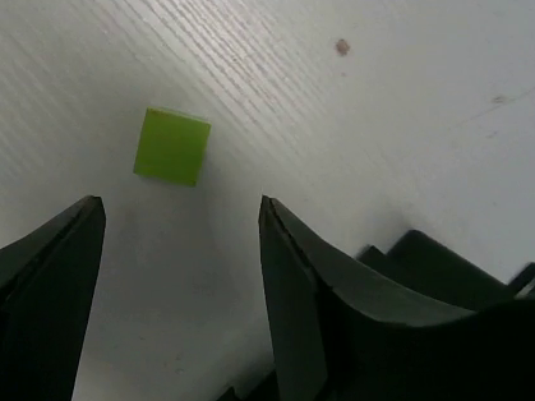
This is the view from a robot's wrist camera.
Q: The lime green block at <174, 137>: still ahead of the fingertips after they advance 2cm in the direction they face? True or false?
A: true
